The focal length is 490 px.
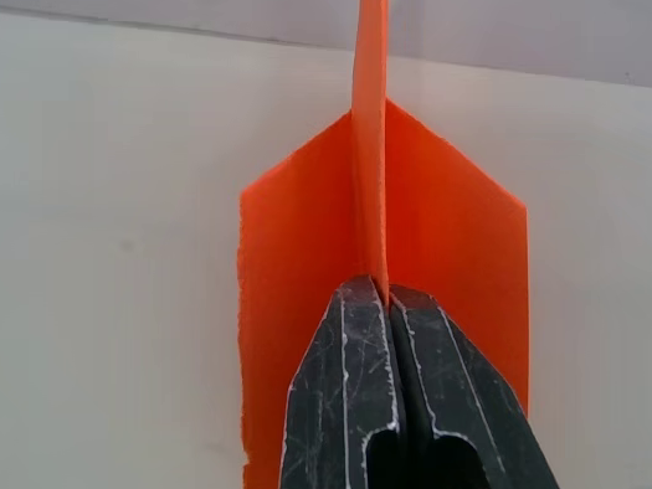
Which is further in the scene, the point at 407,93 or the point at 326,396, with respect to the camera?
the point at 407,93

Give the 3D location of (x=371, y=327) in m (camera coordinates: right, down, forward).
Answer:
(0.007, 0.012, 0.074)

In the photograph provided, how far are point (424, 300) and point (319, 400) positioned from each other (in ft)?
0.088

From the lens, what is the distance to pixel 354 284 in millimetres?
89

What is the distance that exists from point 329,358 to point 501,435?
2.4 centimetres

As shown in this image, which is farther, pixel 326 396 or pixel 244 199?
pixel 244 199

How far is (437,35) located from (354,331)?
0.129 meters

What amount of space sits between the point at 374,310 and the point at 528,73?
4.85 inches

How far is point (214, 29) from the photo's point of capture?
0.164 m

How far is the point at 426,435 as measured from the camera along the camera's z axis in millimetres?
59

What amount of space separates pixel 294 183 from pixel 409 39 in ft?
0.241

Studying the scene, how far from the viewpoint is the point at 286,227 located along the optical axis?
123mm

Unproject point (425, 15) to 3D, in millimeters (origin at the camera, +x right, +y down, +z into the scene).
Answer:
(34, -79, 165)

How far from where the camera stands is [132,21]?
0.164 metres

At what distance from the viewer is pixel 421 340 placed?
0.230 ft

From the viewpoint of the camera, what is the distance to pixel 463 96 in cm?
15.8

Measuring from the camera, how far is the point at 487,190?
0.133m

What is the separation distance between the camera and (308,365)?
70 millimetres

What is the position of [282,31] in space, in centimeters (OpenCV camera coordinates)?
(-1.5, -7.2, 16.4)

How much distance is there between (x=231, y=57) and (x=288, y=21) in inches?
0.92
